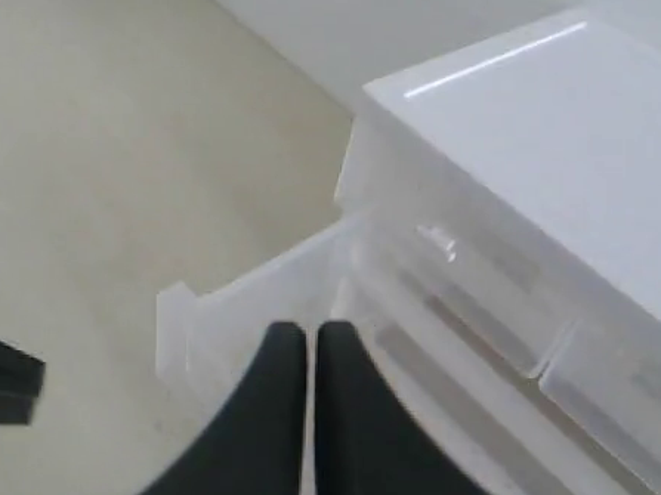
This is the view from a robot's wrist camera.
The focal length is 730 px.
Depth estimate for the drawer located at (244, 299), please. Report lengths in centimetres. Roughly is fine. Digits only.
45
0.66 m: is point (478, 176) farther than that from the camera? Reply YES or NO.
NO.
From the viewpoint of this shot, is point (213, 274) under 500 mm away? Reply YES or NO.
NO.
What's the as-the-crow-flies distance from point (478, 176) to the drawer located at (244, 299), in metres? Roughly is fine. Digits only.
0.16
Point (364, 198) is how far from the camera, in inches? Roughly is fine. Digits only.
19
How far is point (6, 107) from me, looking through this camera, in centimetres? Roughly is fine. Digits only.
74
